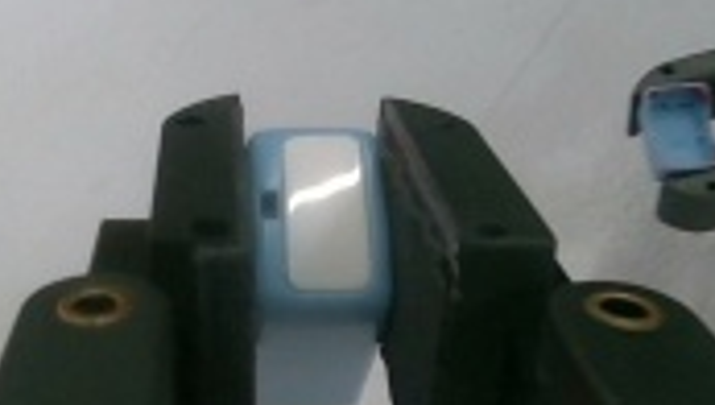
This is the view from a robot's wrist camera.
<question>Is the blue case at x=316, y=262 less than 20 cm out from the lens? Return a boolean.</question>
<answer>true</answer>
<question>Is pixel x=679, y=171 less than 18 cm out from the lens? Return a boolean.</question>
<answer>false</answer>
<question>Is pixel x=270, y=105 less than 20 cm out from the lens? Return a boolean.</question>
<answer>false</answer>
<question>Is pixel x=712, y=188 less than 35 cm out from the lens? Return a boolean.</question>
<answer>true</answer>
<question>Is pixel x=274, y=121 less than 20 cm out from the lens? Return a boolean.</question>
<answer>false</answer>
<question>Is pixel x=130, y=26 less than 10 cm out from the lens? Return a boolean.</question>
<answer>false</answer>
